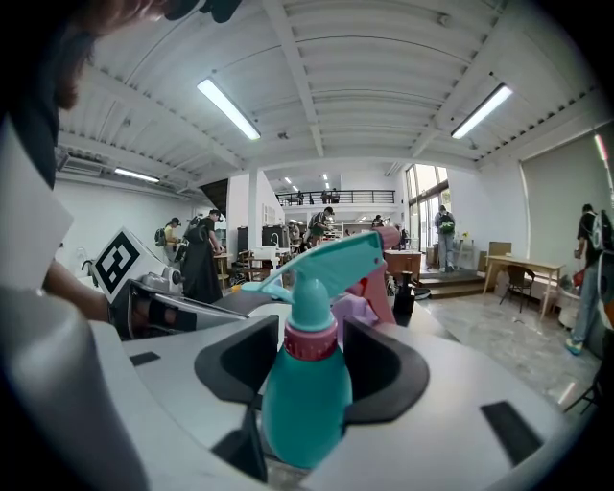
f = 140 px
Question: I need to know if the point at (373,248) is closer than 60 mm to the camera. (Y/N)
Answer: N

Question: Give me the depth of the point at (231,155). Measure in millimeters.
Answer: Depth: 2587 mm.

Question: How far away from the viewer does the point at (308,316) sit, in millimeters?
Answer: It's about 77 mm away.

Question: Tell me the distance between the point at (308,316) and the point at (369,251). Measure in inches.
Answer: About 2 in, straight-line.

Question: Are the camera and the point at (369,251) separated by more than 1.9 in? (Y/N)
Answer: Y

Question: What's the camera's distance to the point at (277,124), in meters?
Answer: Its depth is about 1.91 m.

